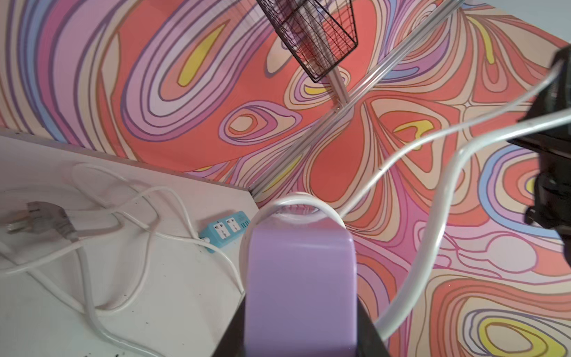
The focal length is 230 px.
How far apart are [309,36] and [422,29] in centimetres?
46.6

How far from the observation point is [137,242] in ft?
1.258

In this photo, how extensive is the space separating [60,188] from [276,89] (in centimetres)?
45.4

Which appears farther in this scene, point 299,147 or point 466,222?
point 299,147

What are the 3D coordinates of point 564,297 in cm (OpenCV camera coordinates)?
(61.4, 24.4, 49.4)

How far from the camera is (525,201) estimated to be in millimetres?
543

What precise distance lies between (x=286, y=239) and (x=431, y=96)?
79.6cm

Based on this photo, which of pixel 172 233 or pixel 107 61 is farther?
pixel 172 233

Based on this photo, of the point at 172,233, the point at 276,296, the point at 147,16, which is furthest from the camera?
the point at 172,233

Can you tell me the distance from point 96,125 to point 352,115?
682mm

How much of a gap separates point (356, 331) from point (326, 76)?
66.0 centimetres

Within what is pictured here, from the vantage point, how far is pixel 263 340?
0.069m

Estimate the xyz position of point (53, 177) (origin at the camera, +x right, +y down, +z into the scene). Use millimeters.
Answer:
(-327, -3, 346)

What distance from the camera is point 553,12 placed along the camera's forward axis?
565 millimetres

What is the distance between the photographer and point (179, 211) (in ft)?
1.657

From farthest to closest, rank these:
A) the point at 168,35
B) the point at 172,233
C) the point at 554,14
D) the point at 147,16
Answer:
the point at 554,14 > the point at 172,233 > the point at 168,35 > the point at 147,16

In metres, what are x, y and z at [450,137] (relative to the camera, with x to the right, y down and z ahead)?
(0.471, -0.109, 0.637)

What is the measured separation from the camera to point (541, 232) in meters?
0.523

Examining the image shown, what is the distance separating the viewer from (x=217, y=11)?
15.76 inches

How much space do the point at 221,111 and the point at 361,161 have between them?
0.450 metres

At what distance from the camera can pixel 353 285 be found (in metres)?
0.070

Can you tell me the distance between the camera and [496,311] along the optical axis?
0.540 meters

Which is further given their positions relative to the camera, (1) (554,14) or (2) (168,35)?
(1) (554,14)
